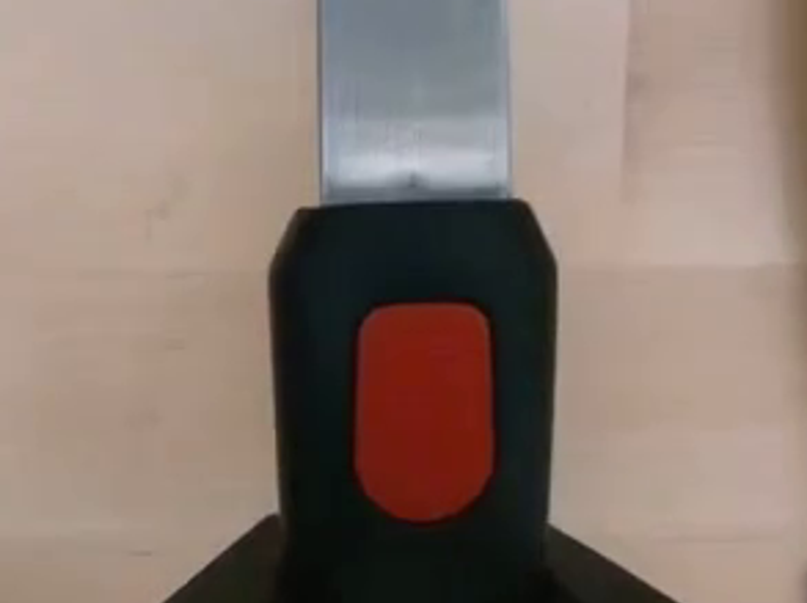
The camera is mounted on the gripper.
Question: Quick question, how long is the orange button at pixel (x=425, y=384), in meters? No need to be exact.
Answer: 0.02 m

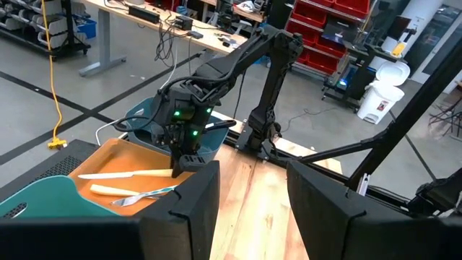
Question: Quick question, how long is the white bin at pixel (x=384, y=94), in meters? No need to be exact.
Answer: 0.60 m

